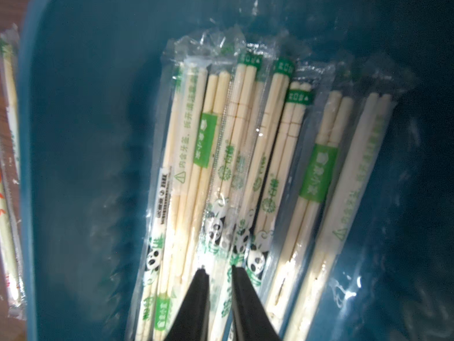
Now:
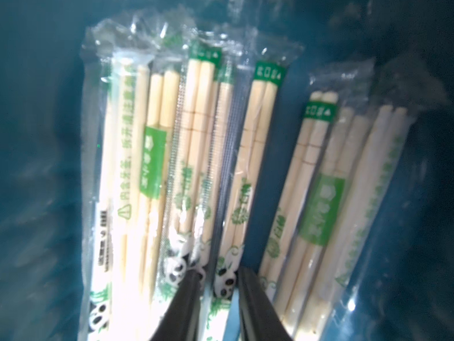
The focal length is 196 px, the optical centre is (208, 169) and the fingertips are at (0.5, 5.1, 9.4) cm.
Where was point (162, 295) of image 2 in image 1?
[203, 248]
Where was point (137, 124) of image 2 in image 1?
[196, 111]
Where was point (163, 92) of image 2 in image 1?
[217, 87]
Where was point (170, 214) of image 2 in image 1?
[214, 181]
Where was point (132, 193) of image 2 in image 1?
[187, 163]
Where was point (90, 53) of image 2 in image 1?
[167, 58]
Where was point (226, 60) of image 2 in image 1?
[265, 65]
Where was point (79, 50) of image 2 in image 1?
[160, 55]
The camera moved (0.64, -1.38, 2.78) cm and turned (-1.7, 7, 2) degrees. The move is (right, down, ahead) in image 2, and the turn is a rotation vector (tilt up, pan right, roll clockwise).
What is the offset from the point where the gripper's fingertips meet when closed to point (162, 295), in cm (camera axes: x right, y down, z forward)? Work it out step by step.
In image 1: (203, 248)
Lens distortion: small
Without the rotation = (203, 248) rotated by (1.7, -7, -2) degrees = (182, 243)
Parallax in y = 243 - 295 = -52 px
Pixels from centre = 243 - 169 = 74 px
Depth = (focal length * move down - pixels from centre * move ahead) / parallax = (196 * (-1.38) - 74 * 2.78) / (-52) = (-270.48 - 205.72) / (-52) = -476.2 / (-52) = 9.2 cm
Right of the camera ≈ -2.1 cm
Down from the camera ≈ 5.5 cm
Offset = (right, down, depth) - fingertips = (-2.1, 5.5, 9.2) - (0.5, 5.1, 9.4) = (-2.6, 0.4, -0.2) cm
If I closed now, would that point be between the fingertips? maybe
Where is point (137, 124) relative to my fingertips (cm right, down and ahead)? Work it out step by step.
In image 1: (196, 111)
Lens distortion: small
Without the rotation = (196, 111) rotated by (1.7, -7, -2) degrees = (169, 105)
Parallax in x = 169 - 137 = 32 px
Pixels from centre = 169 - 208 = -39 px
Depth = (focal length * move right - pixels from centre * move ahead) / parallax = (196 * 0.64 - (-39) * 2.78) / 32 = (125.44 - (-108.42)) / 32 = 233.86 / 32 = 7.3 cm
Right of the camera = (x - centre x) * depth / focal length = (137 - 208) * 7.3 / 196 = -2.6 cm
Down from the camera = (y - centre y) * depth / focal length = (124 - 169) * 7.3 / 196 = -1.7 cm
Offset = (right, down, depth) - fingertips = (-2.6, -1.7, 7.3) - (0.5, 5.1, 9.4) = (-3.1, -6.8, -2.1) cm
If I closed now, would that point be between the fingertips? no
